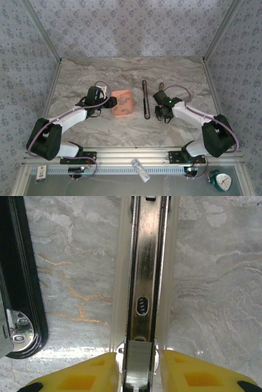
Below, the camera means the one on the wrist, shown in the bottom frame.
**How should the jaws travel relative to themselves to get to the little grey block at (138, 365)?**
Left: 0.1 centimeters, then down: 0.9 centimeters, then forward: 0.6 centimeters

**How far back from the lens is the shiny metal rail at (144, 264)?**
9.7 centimeters

**Give me the in-plane correction for aiming the gripper at the shiny metal rail at (144, 264).**
Right: 0.3 centimeters, then up: 3.9 centimeters

